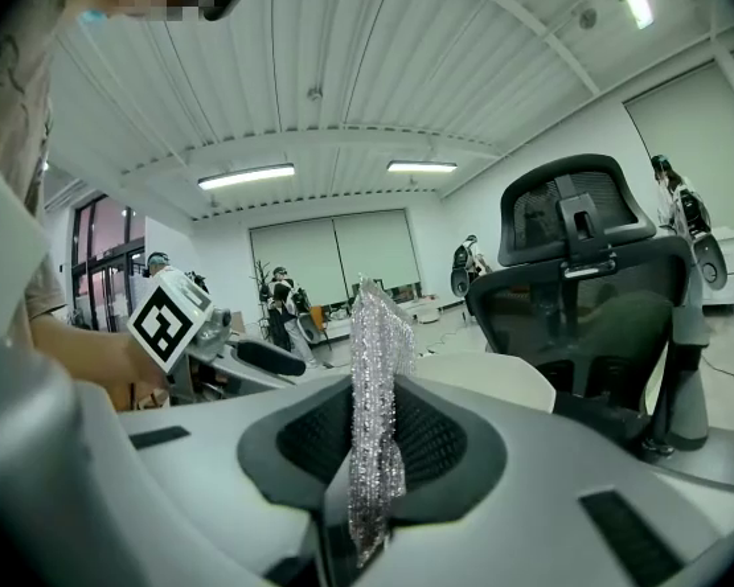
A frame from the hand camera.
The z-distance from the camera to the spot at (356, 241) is fourteen feet.
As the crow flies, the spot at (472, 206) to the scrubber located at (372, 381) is fifteen feet.
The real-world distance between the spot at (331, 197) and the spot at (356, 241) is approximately four feet.
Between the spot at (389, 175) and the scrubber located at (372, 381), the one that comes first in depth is the scrubber located at (372, 381).
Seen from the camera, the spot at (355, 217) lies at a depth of fourteen feet.
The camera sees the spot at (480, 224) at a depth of twelve feet.
